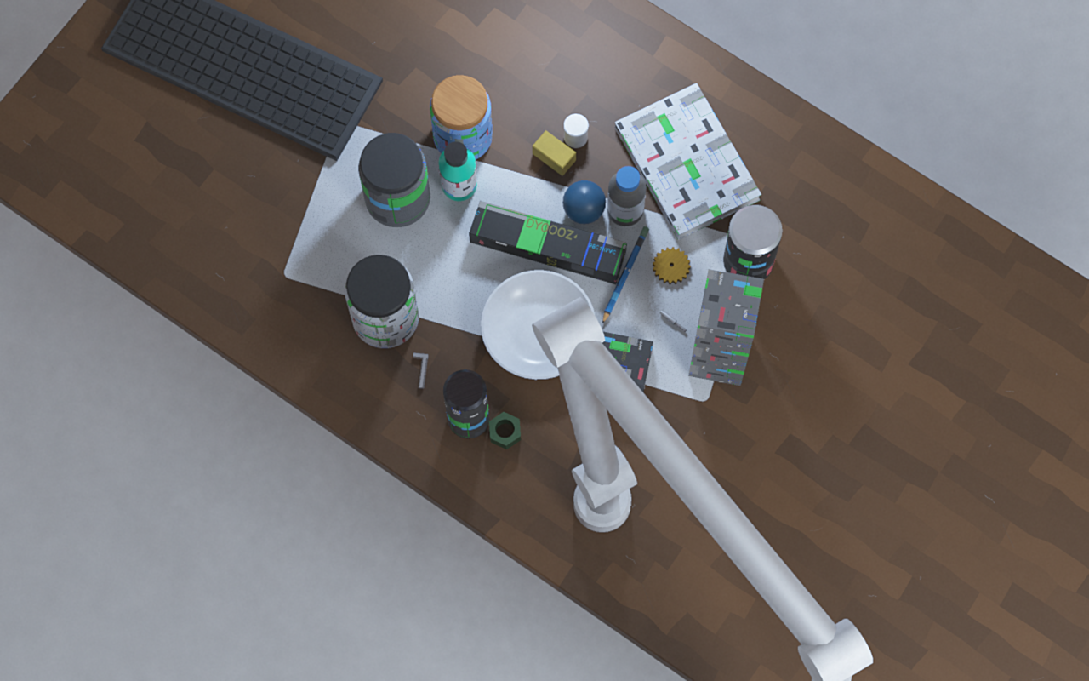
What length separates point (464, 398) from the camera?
107.61 inches

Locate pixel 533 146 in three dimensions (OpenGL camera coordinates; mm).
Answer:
(-14, 254, -2949)

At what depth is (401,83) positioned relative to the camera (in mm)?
3008

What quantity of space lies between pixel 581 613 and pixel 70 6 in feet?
4.467

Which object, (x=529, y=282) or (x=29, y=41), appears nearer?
(x=529, y=282)

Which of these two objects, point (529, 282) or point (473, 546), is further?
point (473, 546)

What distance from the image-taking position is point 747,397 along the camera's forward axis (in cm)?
287.1

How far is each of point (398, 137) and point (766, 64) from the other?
3.697ft

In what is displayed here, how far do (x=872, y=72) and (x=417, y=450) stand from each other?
4.341 ft

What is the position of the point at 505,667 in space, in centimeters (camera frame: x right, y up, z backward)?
(-6.0, -50.8, -348.9)

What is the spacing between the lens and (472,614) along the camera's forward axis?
11.532ft

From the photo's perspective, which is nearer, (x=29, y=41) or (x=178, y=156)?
(x=178, y=156)

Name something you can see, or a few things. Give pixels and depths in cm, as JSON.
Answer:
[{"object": "bowl", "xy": [518, 316], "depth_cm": 290.2}, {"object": "pencil", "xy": [625, 272], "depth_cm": 291.5}]

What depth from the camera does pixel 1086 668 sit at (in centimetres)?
276.3

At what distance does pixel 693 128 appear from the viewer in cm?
296.3

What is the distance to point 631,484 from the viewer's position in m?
2.686

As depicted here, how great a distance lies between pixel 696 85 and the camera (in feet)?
9.783

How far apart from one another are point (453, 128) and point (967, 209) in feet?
2.243
